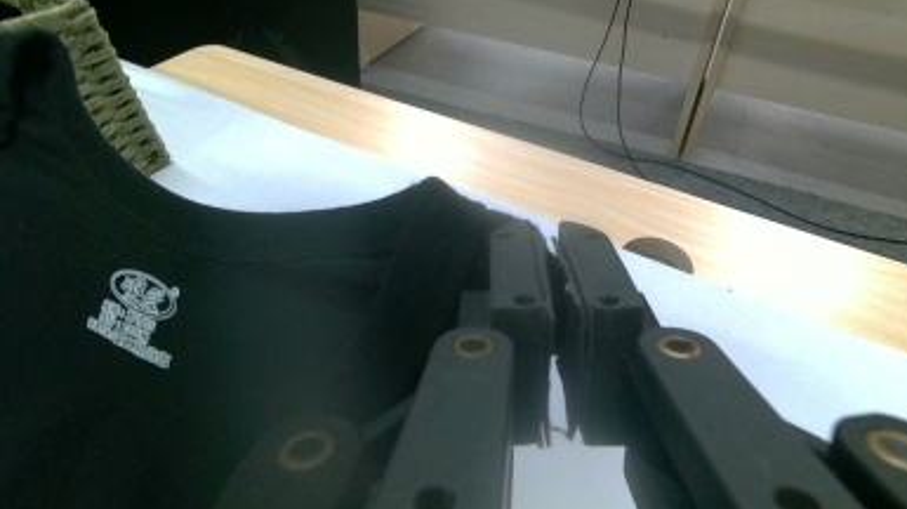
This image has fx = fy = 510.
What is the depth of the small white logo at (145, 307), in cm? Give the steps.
Physical size ≈ 2.3 cm
Endpoints: (125, 349), (158, 282)
Size in pixels = √((158 - 125)² + (349 - 282)²) = 75 px
Depth = focal length · physical size / size in pixels = 510 · 2.3 / 75 = 15.6 cm
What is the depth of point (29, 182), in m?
0.169
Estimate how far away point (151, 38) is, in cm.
133.3
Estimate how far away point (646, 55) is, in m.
1.340
